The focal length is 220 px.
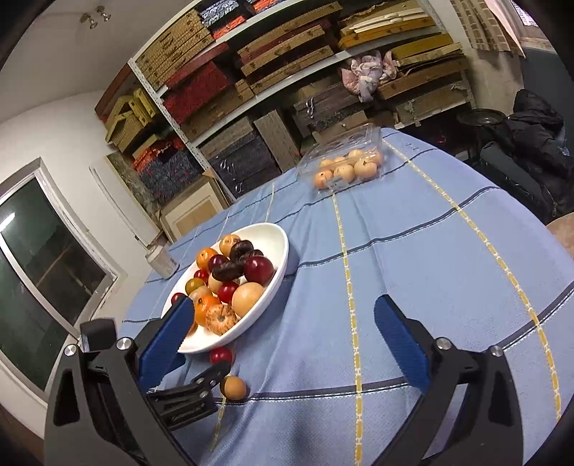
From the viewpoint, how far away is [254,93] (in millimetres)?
1091

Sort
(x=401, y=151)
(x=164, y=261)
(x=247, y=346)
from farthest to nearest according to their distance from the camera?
(x=164, y=261)
(x=401, y=151)
(x=247, y=346)

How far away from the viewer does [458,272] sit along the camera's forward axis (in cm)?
15.5

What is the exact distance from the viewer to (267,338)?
23.2 centimetres

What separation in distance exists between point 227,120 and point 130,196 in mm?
992

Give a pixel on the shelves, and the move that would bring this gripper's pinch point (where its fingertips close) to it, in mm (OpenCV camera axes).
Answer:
(272, 89), offset (-64, -887, 945)

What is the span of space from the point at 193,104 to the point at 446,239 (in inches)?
54.10

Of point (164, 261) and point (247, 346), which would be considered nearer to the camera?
point (247, 346)

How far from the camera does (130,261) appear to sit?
131.2cm

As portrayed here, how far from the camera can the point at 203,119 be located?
118.4cm

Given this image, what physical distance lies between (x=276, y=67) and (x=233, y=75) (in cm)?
26.5

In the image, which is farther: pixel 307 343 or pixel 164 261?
pixel 164 261

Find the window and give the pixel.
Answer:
[40,265]

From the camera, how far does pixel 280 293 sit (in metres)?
0.279

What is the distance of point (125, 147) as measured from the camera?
1.346 m

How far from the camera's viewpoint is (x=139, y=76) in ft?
3.220

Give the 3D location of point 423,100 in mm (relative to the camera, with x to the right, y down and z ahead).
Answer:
(804, -778, 891)

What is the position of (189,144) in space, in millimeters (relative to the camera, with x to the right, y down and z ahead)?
(-637, -619, 1312)

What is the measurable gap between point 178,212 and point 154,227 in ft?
0.991
